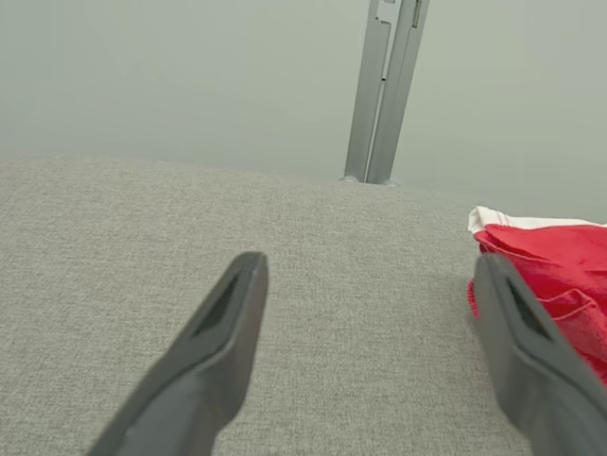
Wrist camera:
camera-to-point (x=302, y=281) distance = 0.32 meters
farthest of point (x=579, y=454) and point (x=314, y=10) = Point (x=314, y=10)
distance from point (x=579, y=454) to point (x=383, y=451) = 0.17 meters
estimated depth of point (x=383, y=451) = 0.22 meters
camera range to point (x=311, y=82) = 0.72 meters
